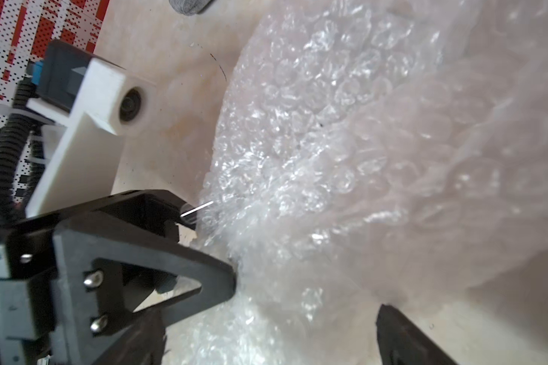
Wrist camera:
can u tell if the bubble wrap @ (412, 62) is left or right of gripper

With respect to the fingers, the bubble wrap @ (412, 62) is located on the right.

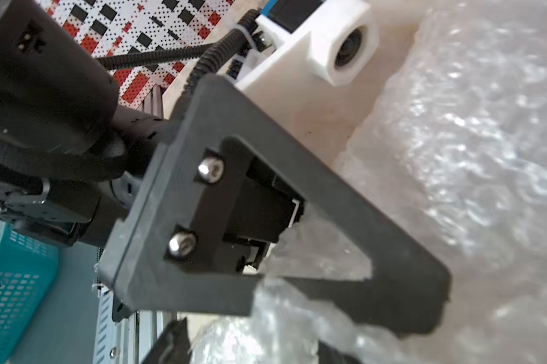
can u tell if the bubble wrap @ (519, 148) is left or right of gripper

With respect to the fingers, the bubble wrap @ (519, 148) is located on the right.

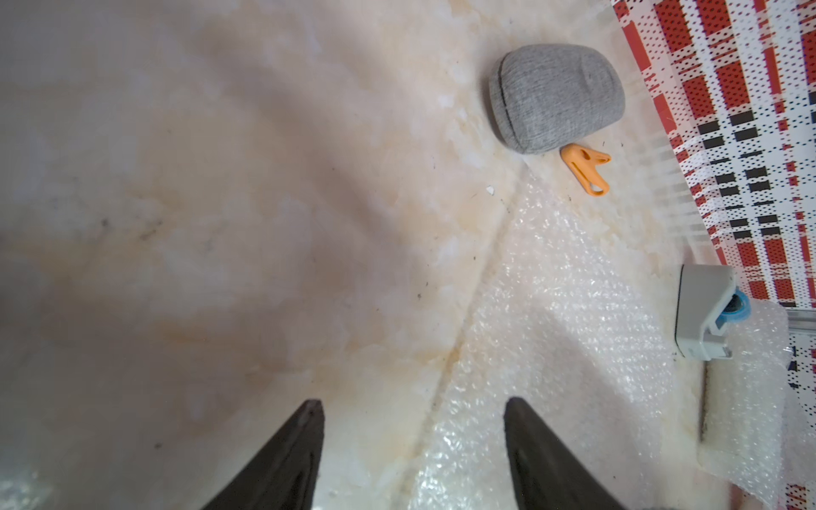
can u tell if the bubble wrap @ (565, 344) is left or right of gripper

With respect to the fingers, the bubble wrap @ (565, 344) is located on the right.

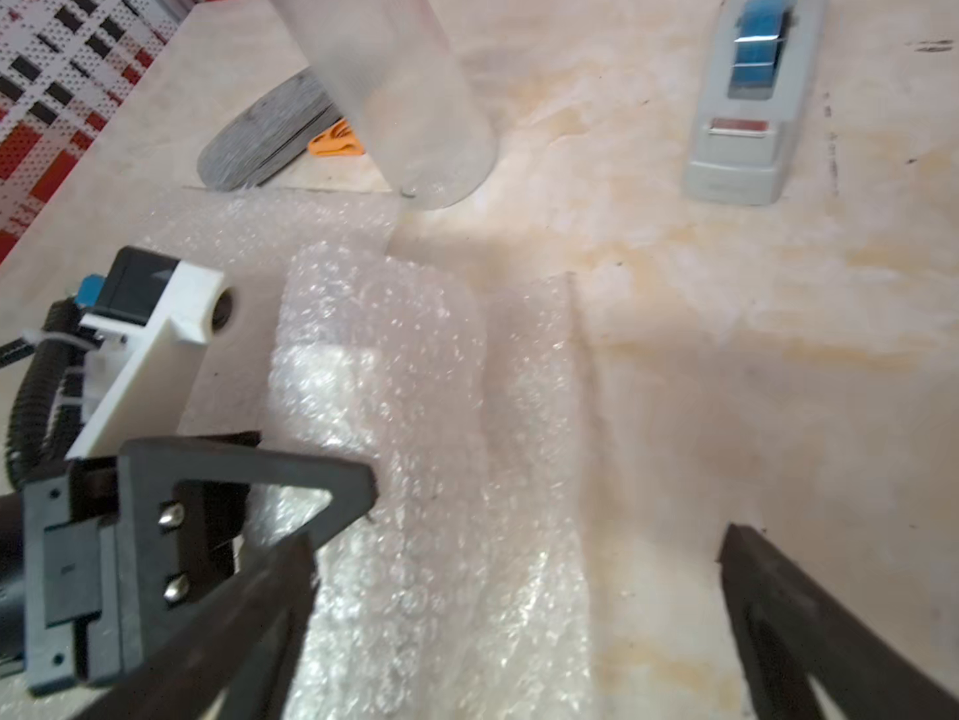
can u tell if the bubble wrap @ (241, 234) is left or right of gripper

With respect to the fingers, the bubble wrap @ (241, 234) is located on the left.

